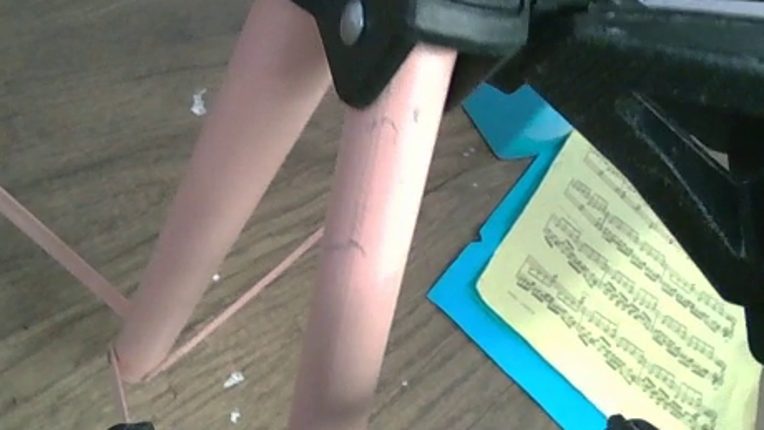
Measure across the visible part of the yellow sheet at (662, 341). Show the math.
Physical span ~ 21.3 cm
Opposite edges: (524, 211), (753, 426)
Span in the image = sqrt((753 - 524)**2 + (426 - 211)**2) = 314 px
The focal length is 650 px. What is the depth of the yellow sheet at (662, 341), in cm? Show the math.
Depth = focal length * physical span / span in the image = 650 * 21.3 / 314 = 44.1 cm
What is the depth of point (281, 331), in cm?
33.2
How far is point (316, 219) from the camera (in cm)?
37.5
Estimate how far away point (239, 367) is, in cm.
31.3
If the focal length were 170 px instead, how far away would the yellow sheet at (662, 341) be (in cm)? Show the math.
Depth = focal length * physical span / span in the image = 170 * 21.3 / 314 = 11.5 cm
